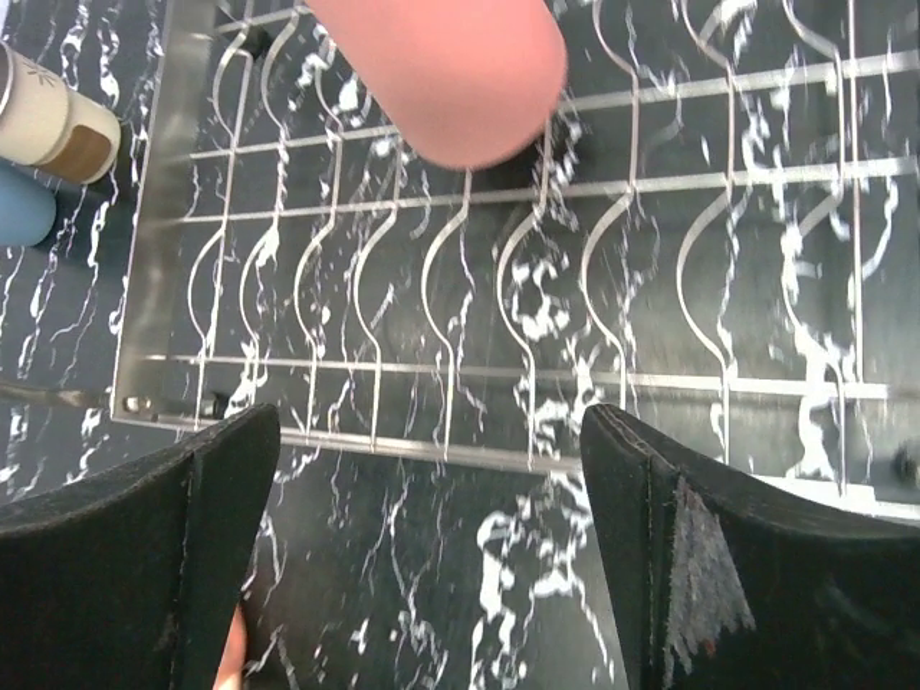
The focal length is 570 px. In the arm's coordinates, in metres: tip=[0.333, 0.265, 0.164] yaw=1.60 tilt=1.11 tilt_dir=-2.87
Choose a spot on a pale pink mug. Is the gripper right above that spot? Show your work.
Pale pink mug: at (465, 75)
Where the gripper would land: (566, 429)
Gap right in the image ≈ -0.007 m
Gap up in the image ≈ 0.129 m
Image right, in the arm's axes = (cos(yaw), sin(yaw)) = (cos(1.60), sin(1.60)) = (-0.029, 1.000)
Image up, in the arm's axes = (-sin(yaw), cos(yaw)) = (-1.000, -0.029)
Move = gap right × image right + gap up × image up = -0.007 × (-0.029, 1.000) + 0.129 × (-1.000, -0.029) = (-0.129, -0.011) m
New position = tip + move = (0.333, 0.265) + (-0.129, -0.011) = (0.204, 0.254) m
Distance to move = √((-0.129)² + (-0.011)²) = 0.129 m
Lined up (within 0.02 m)? 0.129 ≥ 0.02, so no
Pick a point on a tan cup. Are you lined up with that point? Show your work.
Tan cup: at (59, 132)
Where the gripper would land: (566, 429)
Gap right in the image ≈ -0.345 m
Gap up in the image ≈ 0.215 m
Image right, in the arm's axes = (cos(yaw), sin(yaw)) = (cos(1.60), sin(1.60)) = (-0.029, 1.000)
Image up, in the arm's axes = (-sin(yaw), cos(yaw)) = (-1.000, -0.029)
Move = gap right × image right + gap up × image up = -0.345 × (-0.029, 1.000) + 0.215 × (-1.000, -0.029) = (-0.205, -0.351) m
New position = tip + move = (0.333, 0.265) + (-0.205, -0.351) = (0.128, -0.086) m
Distance to move = √((-0.205)² + (-0.351)²) = 0.406 m
Lined up (within 0.02 m)? 0.406 ≥ 0.02, so no
